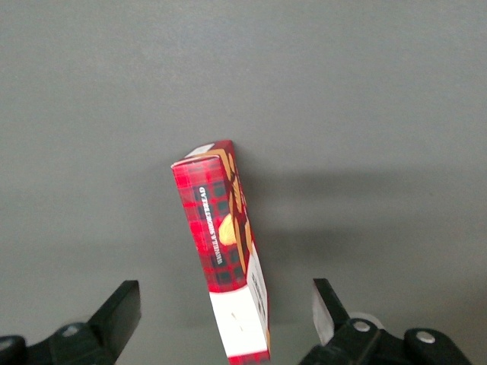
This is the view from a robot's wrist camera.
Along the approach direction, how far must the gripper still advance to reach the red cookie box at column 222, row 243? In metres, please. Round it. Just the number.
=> 0.09
